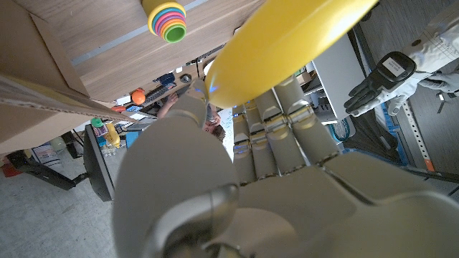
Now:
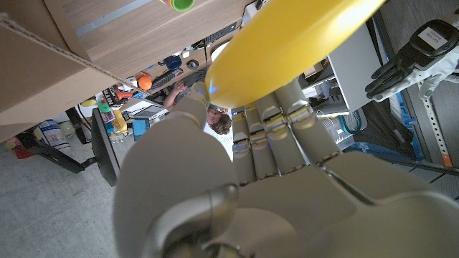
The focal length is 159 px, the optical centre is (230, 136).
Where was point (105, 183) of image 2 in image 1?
[97, 198]
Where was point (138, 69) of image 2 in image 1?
[132, 88]
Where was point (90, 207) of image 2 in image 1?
[80, 224]
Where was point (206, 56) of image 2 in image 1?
[199, 70]
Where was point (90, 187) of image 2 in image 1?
[81, 203]
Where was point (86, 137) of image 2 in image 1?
[77, 152]
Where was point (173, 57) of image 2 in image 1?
[167, 74]
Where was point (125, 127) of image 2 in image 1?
[117, 141]
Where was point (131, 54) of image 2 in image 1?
[125, 76]
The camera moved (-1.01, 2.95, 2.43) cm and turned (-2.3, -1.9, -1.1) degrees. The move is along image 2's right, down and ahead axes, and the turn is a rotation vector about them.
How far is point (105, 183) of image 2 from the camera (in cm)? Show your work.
Same point in image 1: (97, 198)
Lens distortion: small, but non-square pixels can throw off triangulation
Depth by eye ≈ 136.0 cm
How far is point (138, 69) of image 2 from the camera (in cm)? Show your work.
Same point in image 1: (132, 88)
Lens distortion: small, but non-square pixels can throw off triangulation
Depth by eye ≈ 60.4 cm
